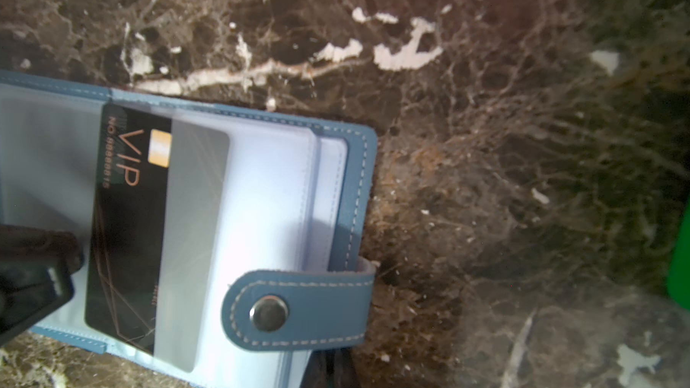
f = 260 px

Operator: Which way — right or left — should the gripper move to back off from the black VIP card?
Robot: right
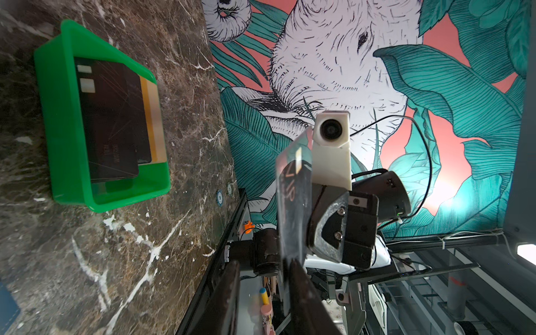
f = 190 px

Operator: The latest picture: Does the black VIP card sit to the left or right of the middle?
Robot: left
